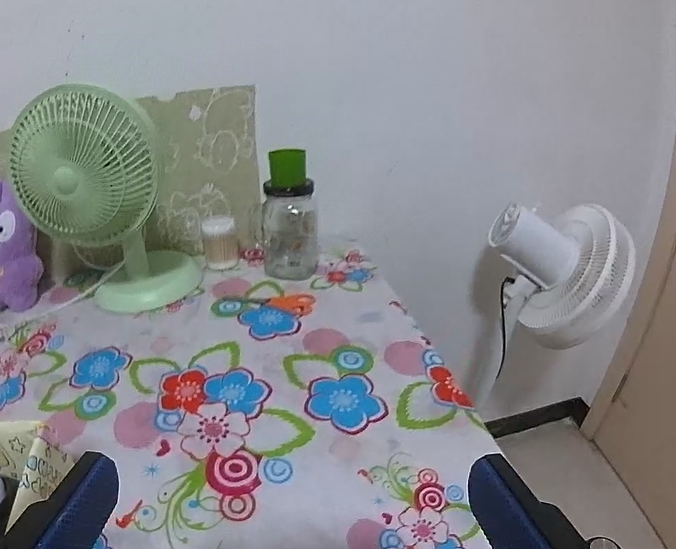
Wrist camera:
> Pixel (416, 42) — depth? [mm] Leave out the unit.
651
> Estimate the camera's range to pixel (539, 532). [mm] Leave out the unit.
69
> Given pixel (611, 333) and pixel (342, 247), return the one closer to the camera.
pixel (342, 247)
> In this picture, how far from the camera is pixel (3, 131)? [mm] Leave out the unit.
522
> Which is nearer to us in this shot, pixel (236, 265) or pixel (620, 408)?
pixel (236, 265)
